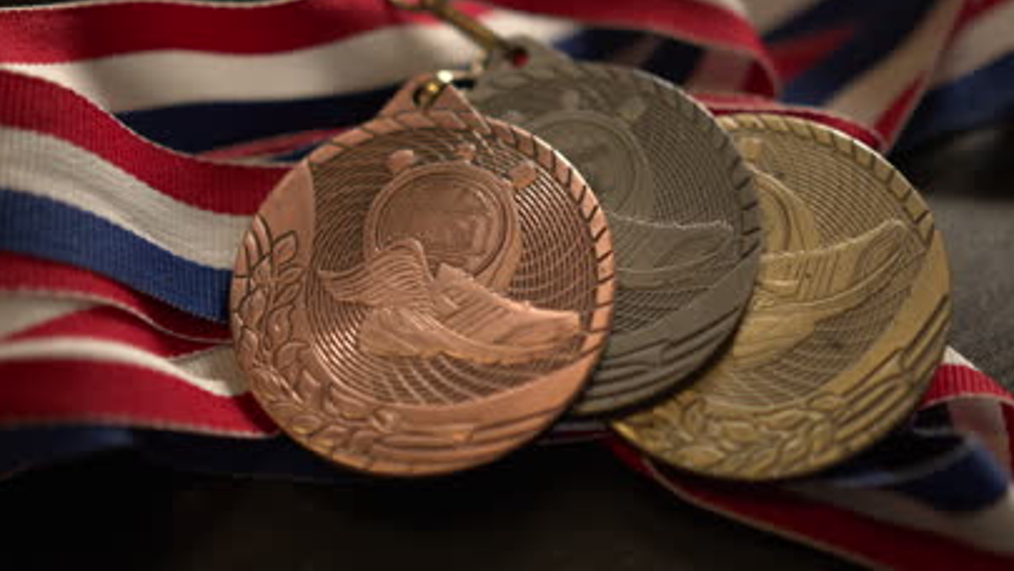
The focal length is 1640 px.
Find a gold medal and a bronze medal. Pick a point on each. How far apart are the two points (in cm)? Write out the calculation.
Gold medal: at (814, 316), depth: about 20.7 cm
Bronze medal: at (421, 289), depth: about 20.7 cm
Gap across the image: about 5.0 cm
Depth gap = 20.7 - 20.7 = 0.0 cm
Distance = sqrt(gap across the image^2 + depth gap^2) = sqrt(5.0^2 + 0.0^2) = 5.0 cm
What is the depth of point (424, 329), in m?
0.203
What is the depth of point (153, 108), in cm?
24.1
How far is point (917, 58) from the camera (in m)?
0.266
